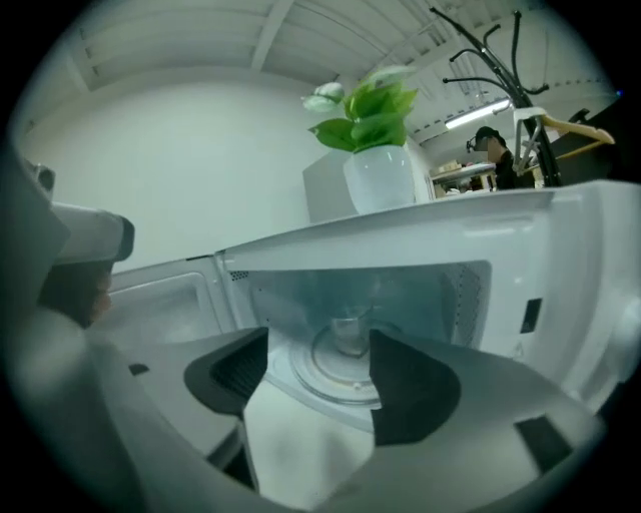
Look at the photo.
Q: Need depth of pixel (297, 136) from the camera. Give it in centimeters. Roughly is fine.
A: 101 cm
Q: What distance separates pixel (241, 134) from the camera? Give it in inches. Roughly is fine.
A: 31 in
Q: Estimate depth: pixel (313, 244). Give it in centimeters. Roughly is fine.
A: 10 cm
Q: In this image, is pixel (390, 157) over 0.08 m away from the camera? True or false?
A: True
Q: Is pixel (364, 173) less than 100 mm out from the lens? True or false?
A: False
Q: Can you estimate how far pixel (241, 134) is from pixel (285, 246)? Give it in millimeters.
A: 1181 mm
